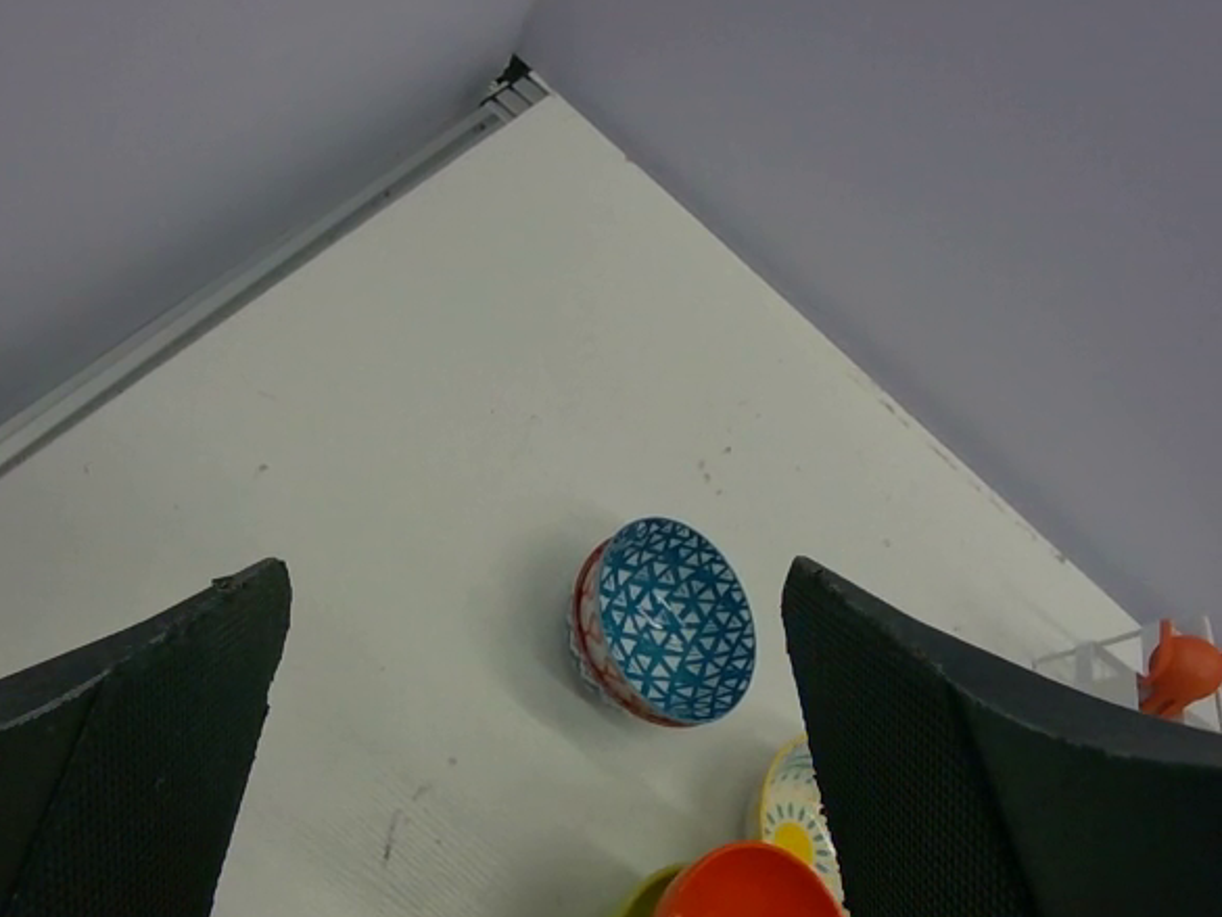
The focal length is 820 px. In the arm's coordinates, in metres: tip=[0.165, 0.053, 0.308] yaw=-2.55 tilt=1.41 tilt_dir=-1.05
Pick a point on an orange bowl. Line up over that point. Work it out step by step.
Orange bowl: at (750, 903)
Spot straight below the gripper: (265, 841)
Offset right in the picture ~ 0.227 m
Offset up in the picture ~ -0.022 m
Picture right, in the arm's axes = (cos(yaw), sin(yaw)) = (cos(-2.55), sin(-2.55)) = (-0.830, -0.558)
Picture up, in the arm's axes = (-sin(yaw), cos(yaw)) = (0.558, -0.830)
Move = offset right * picture right + offset up * picture up = 0.227 * (-0.830, -0.558) + (-0.022) * (0.558, -0.830) = (-0.201, -0.108) m
Target = tip + move = (0.165, 0.053) + (-0.201, -0.108) = (-0.036, -0.055) m
Distance to move = sqrt((-0.201)**2 + (-0.108)**2) = 0.228 m
Lined up to begin with (within 0.02 m)? 0.228 >= 0.02, so no
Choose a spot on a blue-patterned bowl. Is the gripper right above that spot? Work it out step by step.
Blue-patterned bowl: at (675, 638)
Spot straight below the gripper: (265, 841)
Offset right in the picture ~ 0.216 m
Offset up in the picture ~ 0.127 m
Picture right, in the arm's axes = (cos(yaw), sin(yaw)) = (cos(-2.55), sin(-2.55)) = (-0.830, -0.558)
Picture up, in the arm's axes = (-sin(yaw), cos(yaw)) = (0.558, -0.830)
Move = offset right * picture right + offset up * picture up = 0.216 * (-0.830, -0.558) + 0.127 * (0.558, -0.830) = (-0.108, -0.226) m
Target = tip + move = (0.165, 0.053) + (-0.108, -0.226) = (0.057, -0.173) m
Distance to move = sqrt((-0.108)**2 + (-0.226)**2) = 0.250 m
Lined up (within 0.02 m)? 0.250 >= 0.02, so no
